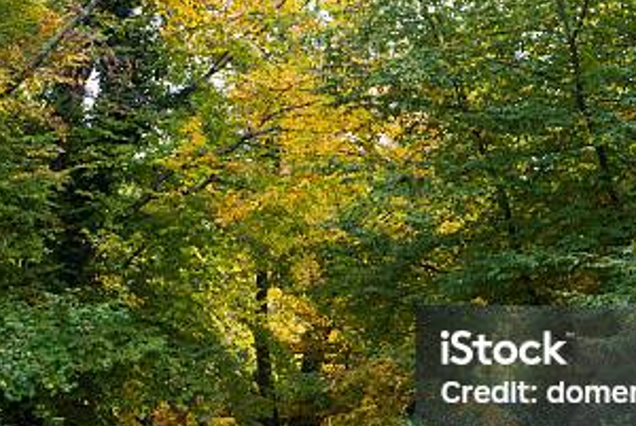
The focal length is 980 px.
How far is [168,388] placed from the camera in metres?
11.5

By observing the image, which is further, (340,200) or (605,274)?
(340,200)

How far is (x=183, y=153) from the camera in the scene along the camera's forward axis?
11572 millimetres

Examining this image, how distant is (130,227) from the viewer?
39.9 feet

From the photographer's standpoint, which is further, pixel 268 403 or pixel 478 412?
pixel 268 403

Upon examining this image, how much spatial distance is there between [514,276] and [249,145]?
13.9 ft

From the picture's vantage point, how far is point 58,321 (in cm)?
1016

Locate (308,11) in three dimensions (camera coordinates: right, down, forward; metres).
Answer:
(-0.12, -2.55, 12.37)

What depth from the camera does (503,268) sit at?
30.7 ft

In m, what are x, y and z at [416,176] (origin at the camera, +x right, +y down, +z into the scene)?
(1.05, -0.38, 10.41)

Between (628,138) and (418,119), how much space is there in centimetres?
258

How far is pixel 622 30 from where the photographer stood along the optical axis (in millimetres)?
10366

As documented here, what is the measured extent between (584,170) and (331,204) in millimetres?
3602

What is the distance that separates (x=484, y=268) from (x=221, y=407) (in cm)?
497

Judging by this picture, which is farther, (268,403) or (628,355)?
(268,403)

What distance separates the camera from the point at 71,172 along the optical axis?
11769 millimetres

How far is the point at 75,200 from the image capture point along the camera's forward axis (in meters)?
12.8

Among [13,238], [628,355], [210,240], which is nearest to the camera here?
[628,355]

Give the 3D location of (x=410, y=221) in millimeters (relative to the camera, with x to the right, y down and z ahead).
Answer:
(981, 91, 10412)

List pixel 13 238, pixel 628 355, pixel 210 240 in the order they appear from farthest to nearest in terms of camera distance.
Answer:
pixel 210 240 > pixel 13 238 > pixel 628 355

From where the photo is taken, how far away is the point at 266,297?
15.8 meters

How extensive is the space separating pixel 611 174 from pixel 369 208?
2650 millimetres

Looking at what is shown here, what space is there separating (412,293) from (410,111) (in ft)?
6.75
